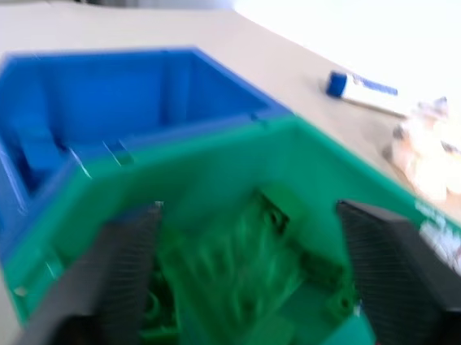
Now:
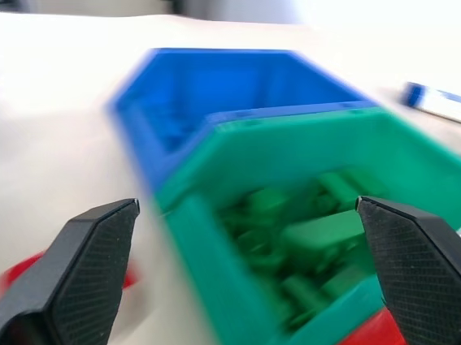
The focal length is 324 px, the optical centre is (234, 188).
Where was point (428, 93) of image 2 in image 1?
[349, 83]
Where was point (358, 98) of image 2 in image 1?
[269, 105]
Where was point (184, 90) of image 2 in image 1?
[61, 104]
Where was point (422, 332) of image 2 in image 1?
on the gripper
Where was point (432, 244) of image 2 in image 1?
on the gripper
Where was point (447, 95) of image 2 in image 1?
[368, 84]
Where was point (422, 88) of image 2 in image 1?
[343, 77]
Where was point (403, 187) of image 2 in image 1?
[325, 208]
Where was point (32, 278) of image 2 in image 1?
on the gripper
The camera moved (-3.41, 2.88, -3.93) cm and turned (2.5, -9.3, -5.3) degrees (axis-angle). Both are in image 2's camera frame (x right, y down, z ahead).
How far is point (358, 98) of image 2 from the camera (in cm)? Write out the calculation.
In image 1: (269, 105)
Lens distortion: small
Corrected for the turn = (269, 105) rotated by (-2.5, 9.3, 5.3) degrees = (330, 124)
Parallax in x = 330 − 358 = -28 px
Pixels from centre = 330 − 234 = 96 px
Depth = (focal length × move right − pixels from centre × move ahead) ÷ parallax = (324 × (-3.41) − 96 × (-3.93)) ÷ (-28) = (-1104.84 − (-377.28)) ÷ (-28) = -727.56 ÷ (-28) = 26.0 cm
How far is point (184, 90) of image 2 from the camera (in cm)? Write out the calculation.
In image 1: (61, 104)
Lens distortion: small
Corrected for the turn = (61, 104) rotated by (-2.5, 9.3, 5.3) degrees = (132, 112)
Parallax in x = 132 − 184 = -52 px
Pixels from centre = 132 − 234 = -102 px
Depth = (focal length × move right − pixels from centre × move ahead) ÷ parallax = (324 × (-3.41) − (-102) × (-3.93)) ÷ (-52) = (-1104.84 − 400.86) ÷ (-52) = -1505.7 ÷ (-52) = 29.0 cm
